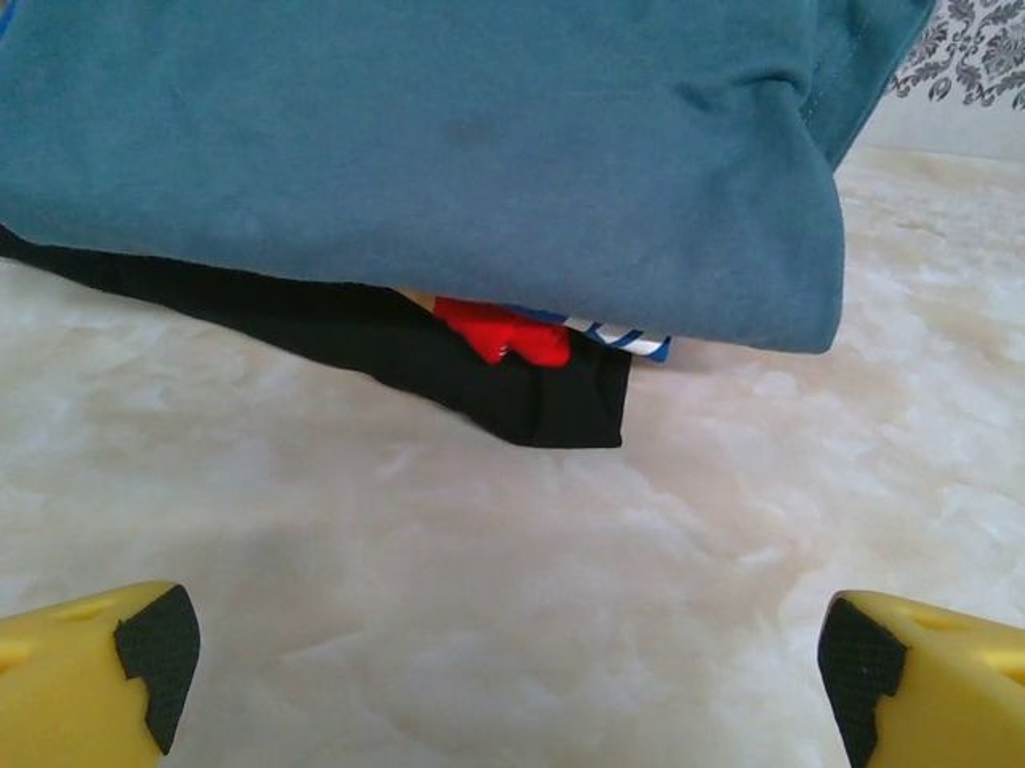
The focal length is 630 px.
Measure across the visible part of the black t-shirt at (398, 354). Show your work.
Physical size: about 23.4 cm
Edges: (56, 274), (624, 407)
Apparent size = sqrt((624 - 56)^2 + (407 - 274)^2) = 583 px
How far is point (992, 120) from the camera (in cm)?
43.1
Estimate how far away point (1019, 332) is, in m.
0.295
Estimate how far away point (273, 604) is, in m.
0.171
